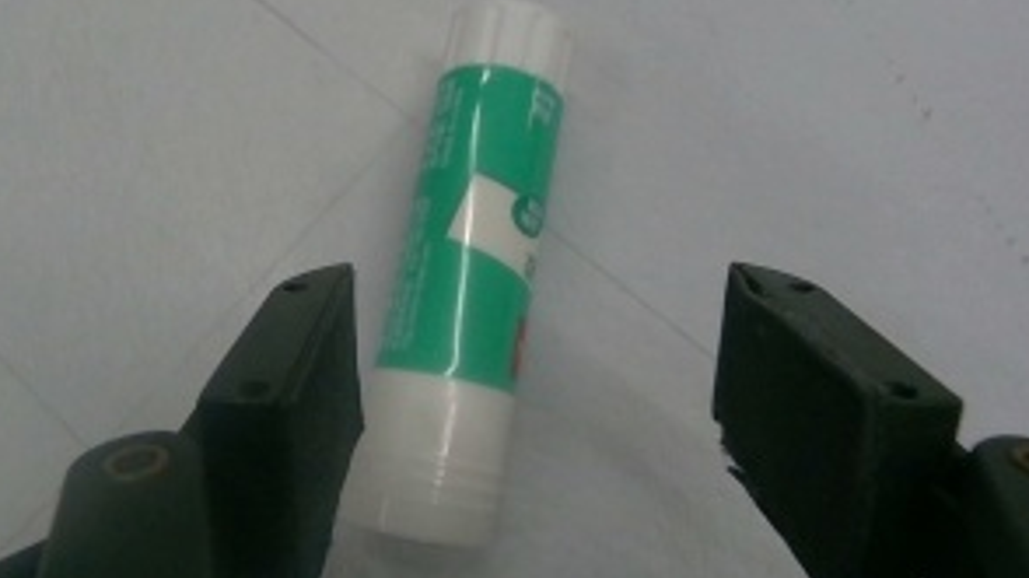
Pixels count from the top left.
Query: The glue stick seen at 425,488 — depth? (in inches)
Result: Roughly 4.7 in from the viewpoint.
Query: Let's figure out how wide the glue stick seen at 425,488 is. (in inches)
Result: That'd be about 0.9 in.
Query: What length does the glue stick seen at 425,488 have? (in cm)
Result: around 9.5 cm
